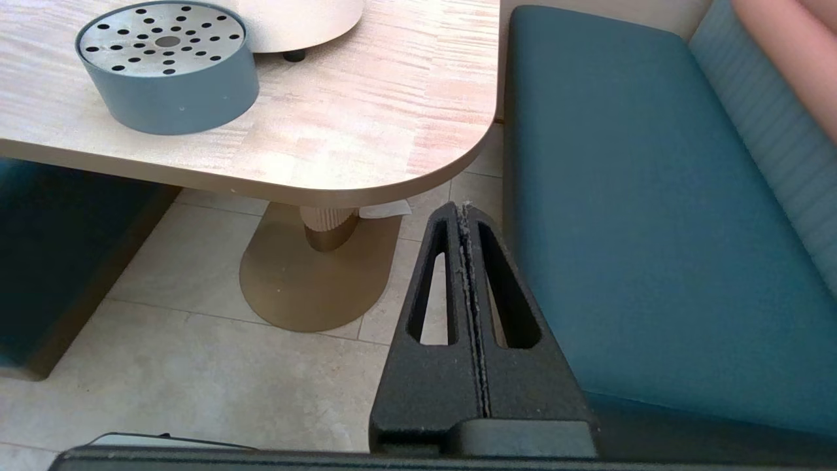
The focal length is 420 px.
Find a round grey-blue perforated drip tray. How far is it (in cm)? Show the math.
Location: (164, 53)
Edge pixels: (95, 85), (247, 49)
Size in the image = √((247 - 95)² + (85 - 49)²) = 156 px
Physical size ≈ 11.0 cm
Depth = focal length · physical size / size in the image = 420 · 11.0 / 156 = 29.6 cm
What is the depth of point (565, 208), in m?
0.760
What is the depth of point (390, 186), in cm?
31.6
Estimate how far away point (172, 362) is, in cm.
92.8
